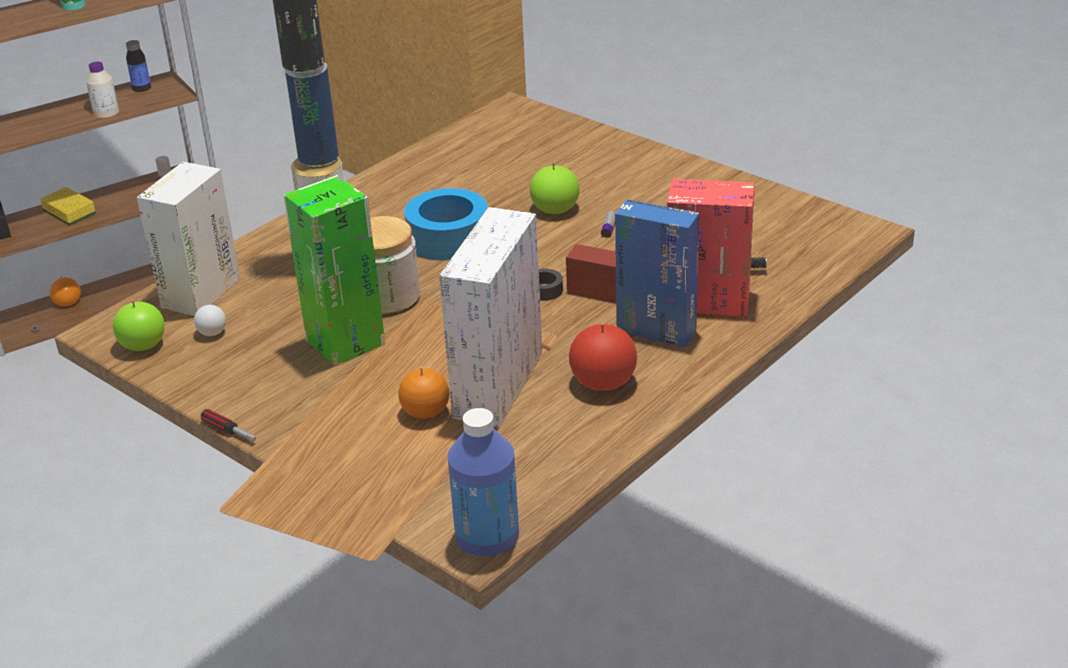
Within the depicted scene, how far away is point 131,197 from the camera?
136.72 inches

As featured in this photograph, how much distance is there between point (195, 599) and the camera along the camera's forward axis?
2.72 meters

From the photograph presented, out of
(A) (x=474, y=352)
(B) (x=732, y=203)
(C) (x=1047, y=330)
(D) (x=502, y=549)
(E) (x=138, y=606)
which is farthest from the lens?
(C) (x=1047, y=330)

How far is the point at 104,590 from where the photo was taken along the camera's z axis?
2750mm

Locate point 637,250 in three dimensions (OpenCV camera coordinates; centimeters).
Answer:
(12.4, -10.1, 179.2)

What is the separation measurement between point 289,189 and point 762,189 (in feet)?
6.84

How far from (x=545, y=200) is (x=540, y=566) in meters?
0.91

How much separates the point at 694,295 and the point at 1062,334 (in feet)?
5.77

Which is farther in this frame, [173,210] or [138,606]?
[138,606]

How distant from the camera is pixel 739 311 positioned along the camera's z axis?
6.188 feet

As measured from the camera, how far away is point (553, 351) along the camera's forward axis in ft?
6.05

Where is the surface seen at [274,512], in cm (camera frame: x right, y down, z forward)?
(-28.1, 19.3, 161.8)

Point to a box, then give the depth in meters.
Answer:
(335, 268), 1.770 meters

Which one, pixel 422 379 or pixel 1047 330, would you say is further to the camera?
pixel 1047 330

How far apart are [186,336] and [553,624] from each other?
100.9 centimetres

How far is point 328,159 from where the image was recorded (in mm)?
1929

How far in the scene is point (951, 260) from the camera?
3559mm

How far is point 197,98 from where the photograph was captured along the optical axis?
3.34 meters

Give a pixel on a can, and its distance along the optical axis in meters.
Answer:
(313, 118), 1.889 meters
